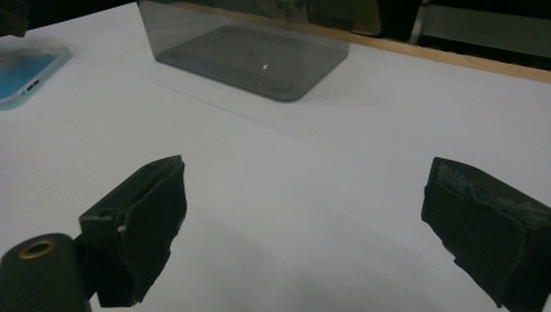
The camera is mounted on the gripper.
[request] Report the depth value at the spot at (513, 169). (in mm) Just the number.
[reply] 220
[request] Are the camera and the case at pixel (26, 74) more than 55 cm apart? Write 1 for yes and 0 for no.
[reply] 0
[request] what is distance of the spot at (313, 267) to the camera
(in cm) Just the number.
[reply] 16.4
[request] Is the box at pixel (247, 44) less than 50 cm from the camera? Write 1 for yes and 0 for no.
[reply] 1
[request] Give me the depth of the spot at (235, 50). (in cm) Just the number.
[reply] 28.7
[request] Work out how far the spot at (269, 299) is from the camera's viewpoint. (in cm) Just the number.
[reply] 15.1
